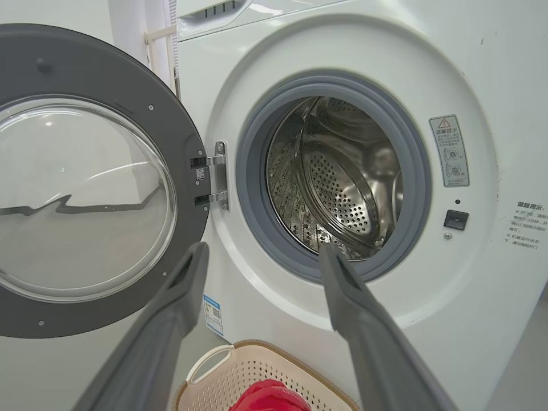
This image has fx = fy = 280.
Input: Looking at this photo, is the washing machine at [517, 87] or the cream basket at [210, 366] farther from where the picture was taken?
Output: the cream basket
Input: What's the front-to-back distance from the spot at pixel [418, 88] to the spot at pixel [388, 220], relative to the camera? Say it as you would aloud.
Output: forty-three centimetres
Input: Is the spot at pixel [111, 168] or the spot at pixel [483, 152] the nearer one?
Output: the spot at pixel [483, 152]
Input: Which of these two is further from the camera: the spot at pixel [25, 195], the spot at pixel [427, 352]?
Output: the spot at pixel [427, 352]
